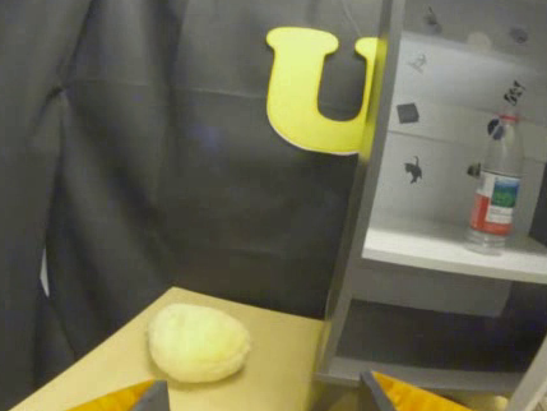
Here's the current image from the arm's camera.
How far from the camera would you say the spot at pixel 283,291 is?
About 936 mm from the camera.
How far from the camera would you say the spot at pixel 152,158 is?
About 908 mm from the camera.
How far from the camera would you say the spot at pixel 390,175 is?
About 727 mm from the camera.
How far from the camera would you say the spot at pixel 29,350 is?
About 898 mm from the camera.
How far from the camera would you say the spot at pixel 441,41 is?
About 663 mm from the camera.
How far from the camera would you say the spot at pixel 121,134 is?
About 901 mm from the camera.
